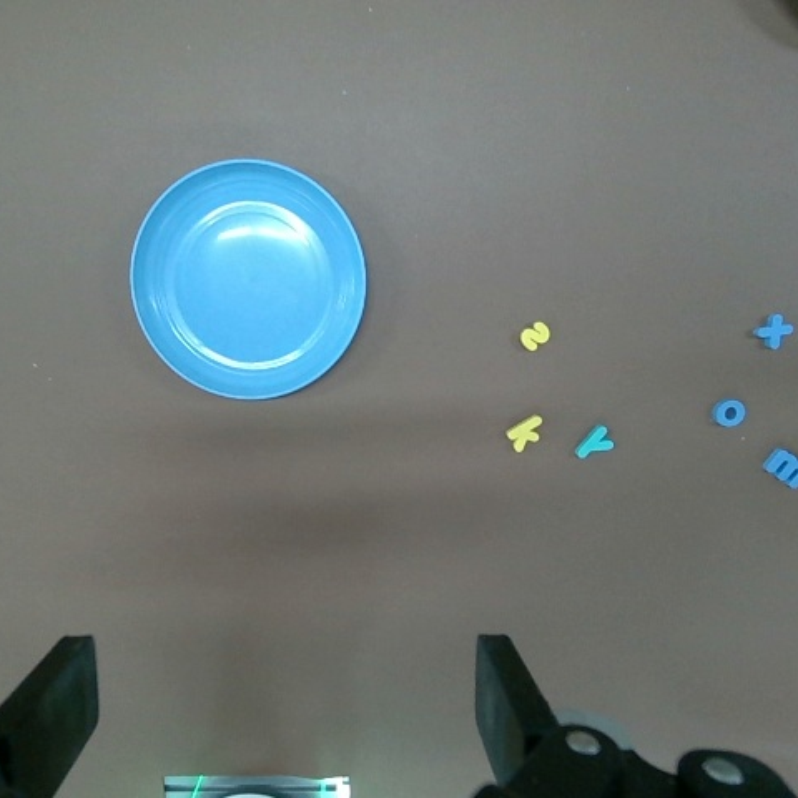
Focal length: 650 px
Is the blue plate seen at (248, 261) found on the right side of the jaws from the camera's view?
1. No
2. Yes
1. No
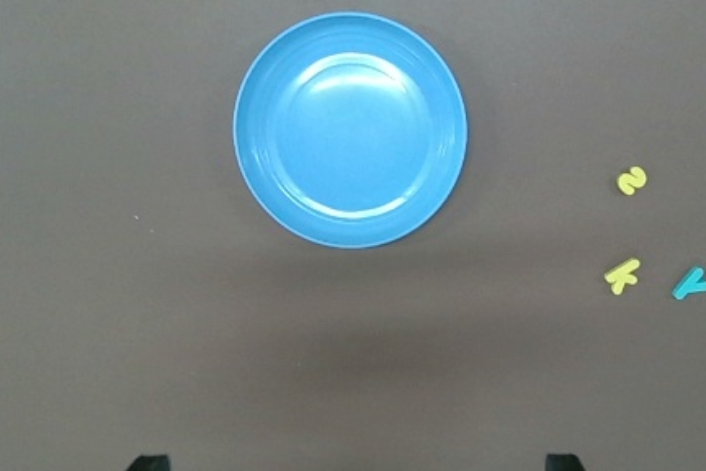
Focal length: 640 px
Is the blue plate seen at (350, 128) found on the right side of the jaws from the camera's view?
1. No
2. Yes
1. No
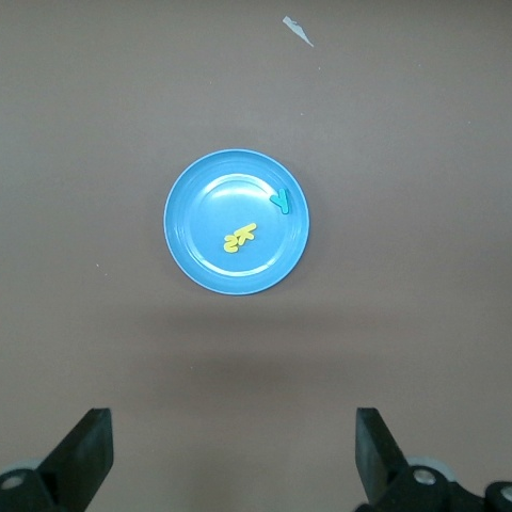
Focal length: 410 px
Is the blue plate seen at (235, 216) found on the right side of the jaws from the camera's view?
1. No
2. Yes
1. No
